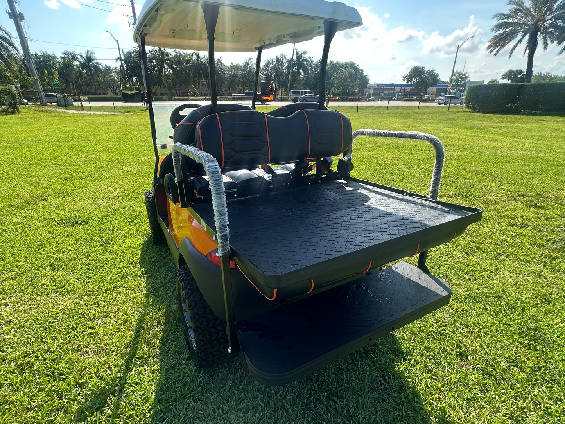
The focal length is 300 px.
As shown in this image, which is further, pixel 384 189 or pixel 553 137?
pixel 553 137

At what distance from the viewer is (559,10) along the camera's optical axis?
22.7 metres

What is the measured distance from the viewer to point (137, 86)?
2898 millimetres

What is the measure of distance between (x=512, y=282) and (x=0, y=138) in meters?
13.4

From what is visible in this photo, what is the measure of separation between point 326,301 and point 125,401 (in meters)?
1.26

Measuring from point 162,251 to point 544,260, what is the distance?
3.86 metres

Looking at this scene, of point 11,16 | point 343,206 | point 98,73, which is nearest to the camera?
point 343,206

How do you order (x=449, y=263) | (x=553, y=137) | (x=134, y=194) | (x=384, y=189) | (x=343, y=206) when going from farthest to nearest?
(x=553, y=137), (x=134, y=194), (x=449, y=263), (x=384, y=189), (x=343, y=206)

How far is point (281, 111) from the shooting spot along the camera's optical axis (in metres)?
2.40

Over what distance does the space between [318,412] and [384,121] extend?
658 inches

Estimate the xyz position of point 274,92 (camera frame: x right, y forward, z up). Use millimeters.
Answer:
(-80, 2959, 1158)

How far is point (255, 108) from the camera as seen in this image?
340 cm

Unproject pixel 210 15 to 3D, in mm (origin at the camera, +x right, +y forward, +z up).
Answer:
(-401, 1687, 1087)

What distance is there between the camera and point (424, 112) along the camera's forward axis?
21922 mm

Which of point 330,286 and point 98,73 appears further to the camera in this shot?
point 98,73

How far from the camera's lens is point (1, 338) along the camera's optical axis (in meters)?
2.09

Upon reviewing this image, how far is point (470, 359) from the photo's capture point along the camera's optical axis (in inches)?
76.6

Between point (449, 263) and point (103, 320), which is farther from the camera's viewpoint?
point (449, 263)

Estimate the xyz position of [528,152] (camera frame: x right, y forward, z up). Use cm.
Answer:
(648, 802, 156)

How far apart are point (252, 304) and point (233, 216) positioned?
0.58 m

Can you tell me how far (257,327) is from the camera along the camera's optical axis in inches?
64.5

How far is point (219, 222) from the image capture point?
127cm

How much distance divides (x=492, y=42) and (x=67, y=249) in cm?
3315
